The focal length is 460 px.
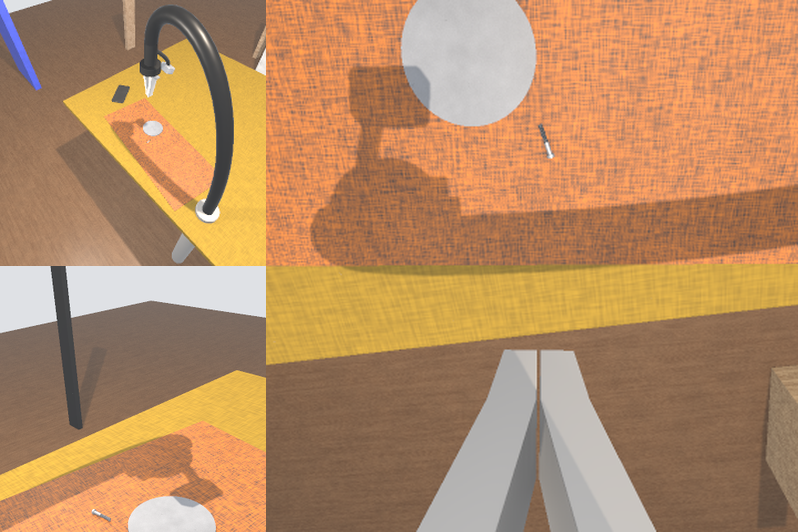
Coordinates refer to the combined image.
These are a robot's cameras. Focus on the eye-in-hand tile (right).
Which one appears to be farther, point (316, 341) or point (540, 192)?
point (316, 341)

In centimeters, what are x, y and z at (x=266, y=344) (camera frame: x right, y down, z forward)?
(-27.2, 8.1, 47.4)

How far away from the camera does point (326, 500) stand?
71.90 inches

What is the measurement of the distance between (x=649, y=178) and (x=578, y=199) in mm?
62

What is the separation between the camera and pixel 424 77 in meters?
0.360

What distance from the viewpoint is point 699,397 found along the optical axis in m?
1.561

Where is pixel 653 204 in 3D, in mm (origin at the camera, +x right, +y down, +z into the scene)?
(104, -53, 398)

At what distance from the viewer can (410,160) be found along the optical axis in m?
0.390

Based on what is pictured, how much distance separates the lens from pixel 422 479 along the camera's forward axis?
1761 millimetres

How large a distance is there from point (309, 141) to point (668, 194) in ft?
0.999

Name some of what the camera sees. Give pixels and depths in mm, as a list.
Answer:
- coaster (468, 57): 353 mm
- bolt (545, 142): 376 mm

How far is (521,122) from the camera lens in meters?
0.375

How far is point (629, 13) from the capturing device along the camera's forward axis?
0.341 metres

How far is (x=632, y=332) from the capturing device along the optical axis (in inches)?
57.83

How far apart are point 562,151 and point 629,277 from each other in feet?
0.433

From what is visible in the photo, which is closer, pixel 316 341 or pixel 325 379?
pixel 316 341

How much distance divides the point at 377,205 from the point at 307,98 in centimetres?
9.9
